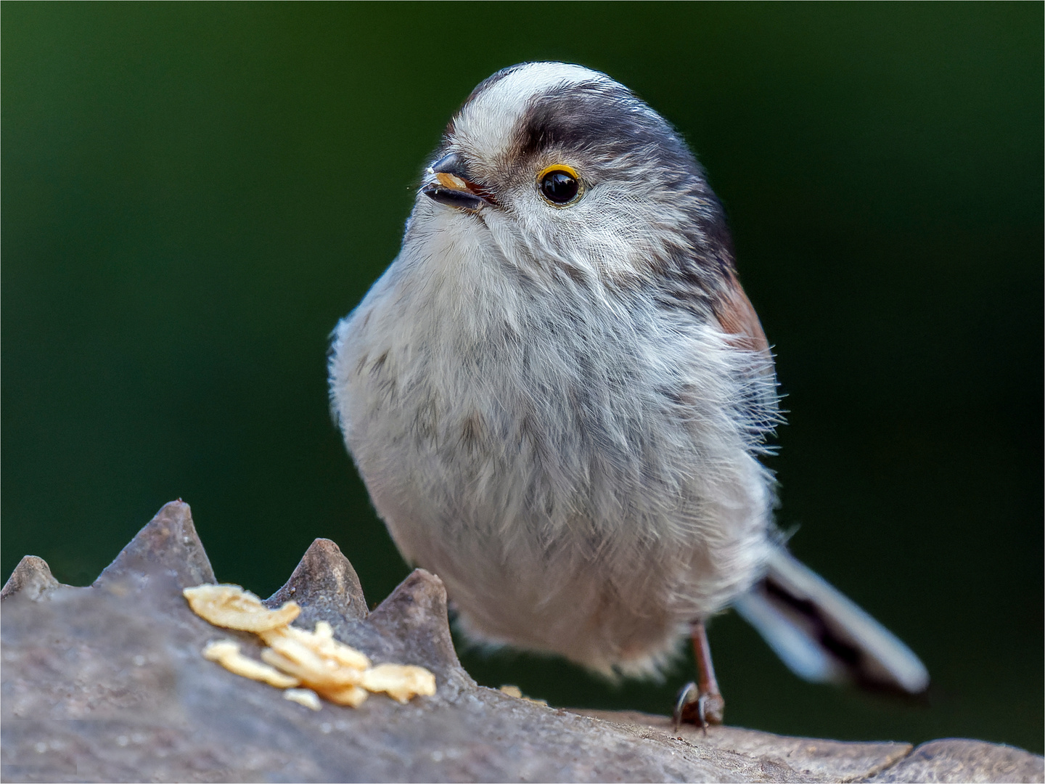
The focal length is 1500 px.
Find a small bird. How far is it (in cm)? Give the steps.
Location: (585, 397)
Opposite edges: (460, 109), (721, 716)
Apparent size = √((721 − 460)² + (716 − 109)²) = 661 px
True size ≈ 6.2 cm
Depth = focal length × true size / apparent size = 1500 × 6.2 / 661 = 14.1 cm
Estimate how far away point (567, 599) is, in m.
0.15
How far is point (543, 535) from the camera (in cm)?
14.0
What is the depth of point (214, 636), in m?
0.11
